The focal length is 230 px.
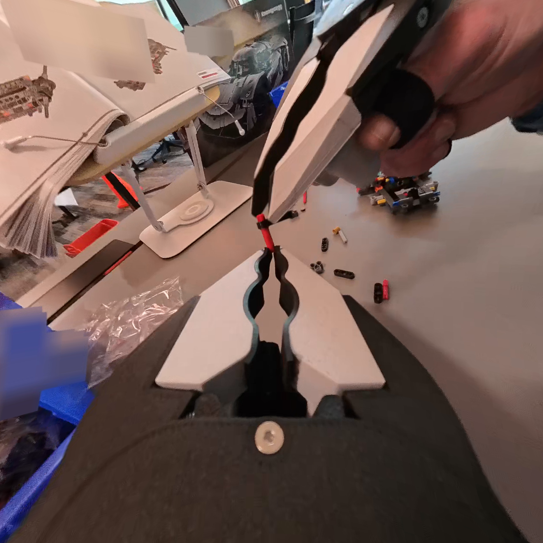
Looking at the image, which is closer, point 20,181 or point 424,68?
point 424,68

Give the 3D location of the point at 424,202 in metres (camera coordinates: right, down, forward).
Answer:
(0.192, -0.086, 0.296)

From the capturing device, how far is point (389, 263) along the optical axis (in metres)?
0.26

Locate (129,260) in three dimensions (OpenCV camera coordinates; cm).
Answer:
(-27.1, -2.0, 44.6)

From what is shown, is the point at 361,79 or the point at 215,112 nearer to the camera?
the point at 361,79

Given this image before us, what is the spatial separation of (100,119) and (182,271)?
0.21 m

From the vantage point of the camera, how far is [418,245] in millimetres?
266

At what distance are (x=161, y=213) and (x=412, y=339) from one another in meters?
0.55

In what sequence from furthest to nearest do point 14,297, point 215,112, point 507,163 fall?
point 14,297, point 215,112, point 507,163

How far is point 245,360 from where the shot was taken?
69 mm

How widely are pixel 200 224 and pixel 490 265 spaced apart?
41.9cm

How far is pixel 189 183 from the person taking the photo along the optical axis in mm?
630

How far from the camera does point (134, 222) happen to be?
0.56 metres

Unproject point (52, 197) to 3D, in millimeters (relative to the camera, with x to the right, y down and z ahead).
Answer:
(-254, -86, 274)

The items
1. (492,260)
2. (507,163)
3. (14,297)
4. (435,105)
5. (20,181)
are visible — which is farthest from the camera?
(14,297)

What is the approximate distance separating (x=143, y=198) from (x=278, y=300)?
0.978ft

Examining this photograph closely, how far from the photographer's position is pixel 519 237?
235 mm

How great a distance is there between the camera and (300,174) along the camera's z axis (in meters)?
0.12

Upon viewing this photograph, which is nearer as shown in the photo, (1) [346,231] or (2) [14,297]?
(1) [346,231]

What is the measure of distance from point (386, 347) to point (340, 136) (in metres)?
0.10

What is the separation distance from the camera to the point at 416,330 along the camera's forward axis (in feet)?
0.67

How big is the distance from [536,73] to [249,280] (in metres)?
0.20

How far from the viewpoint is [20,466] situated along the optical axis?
0.18 meters
